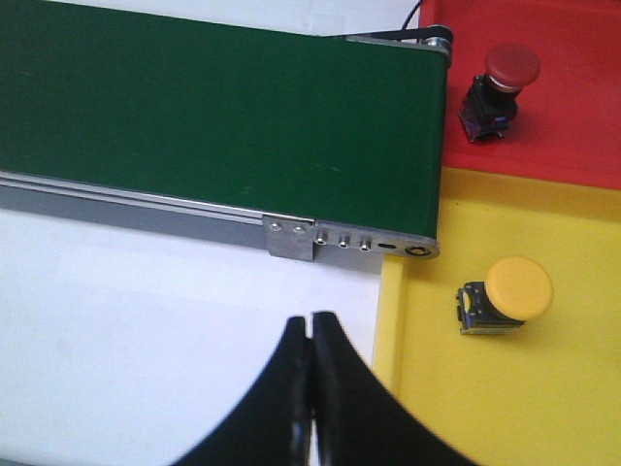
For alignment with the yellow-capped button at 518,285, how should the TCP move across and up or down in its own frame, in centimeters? right 11.7 centimeters and down 6.0 centimeters
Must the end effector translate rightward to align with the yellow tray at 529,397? yep
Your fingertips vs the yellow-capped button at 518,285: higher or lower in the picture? lower
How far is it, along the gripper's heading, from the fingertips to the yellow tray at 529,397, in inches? 6.5 inches
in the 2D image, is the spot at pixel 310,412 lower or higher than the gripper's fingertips lower
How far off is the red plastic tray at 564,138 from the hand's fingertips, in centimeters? 37.4 centimeters
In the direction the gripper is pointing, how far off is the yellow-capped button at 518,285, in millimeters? 148 millimeters
